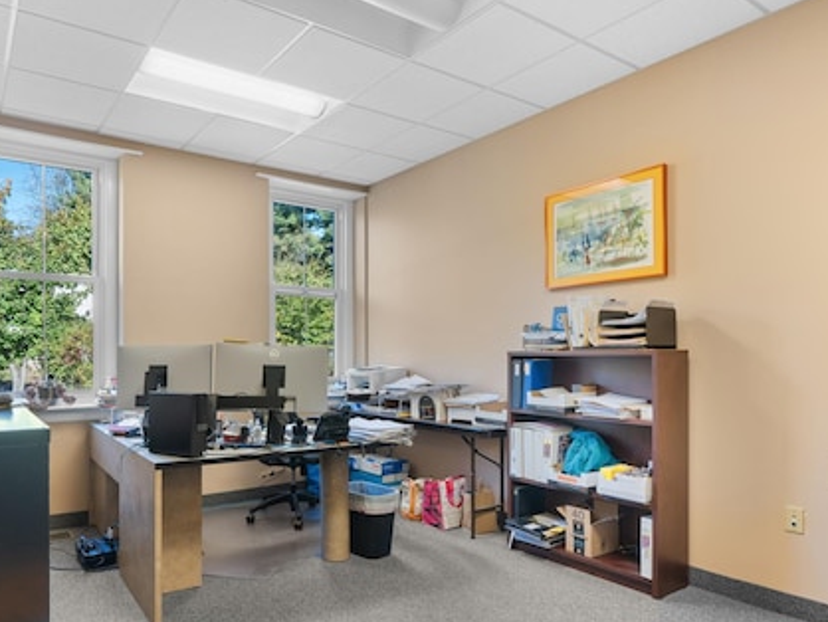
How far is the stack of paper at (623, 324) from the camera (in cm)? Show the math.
Edges: (595, 327), (646, 327)
Physical size ≈ 27.4 cm
Size in pixels = 646 − 595 = 51 px
Focal length ≈ 580 px
Distance from the camera = focal length × physical size ÷ size in pixels = 580 × 27.4 ÷ 51 = 311.6 cm
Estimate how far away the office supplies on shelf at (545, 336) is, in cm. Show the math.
Edges: (521, 337), (567, 337)
Physical size ≈ 28.6 cm
Size in pixels = 567 − 521 = 46 px
Distance from the camera = focal length × physical size ÷ size in pixels = 580 × 28.6 ÷ 46 = 360.6 cm
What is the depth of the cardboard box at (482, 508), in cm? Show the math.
Edges: (480, 483), (480, 534)
Physical size ≈ 35.8 cm
Size in pixels = 534 − 483 = 51 px
Distance from the camera = focal length × physical size ÷ size in pixels = 580 × 35.8 ÷ 51 = 407.1 cm
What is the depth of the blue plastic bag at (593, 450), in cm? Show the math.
Edges: (562, 460), (617, 460)
Physical size ≈ 32.4 cm
Size in pixels = 617 − 562 = 55 px
Distance from the camera = focal length × physical size ÷ size in pixels = 580 × 32.4 ÷ 55 = 341.7 cm
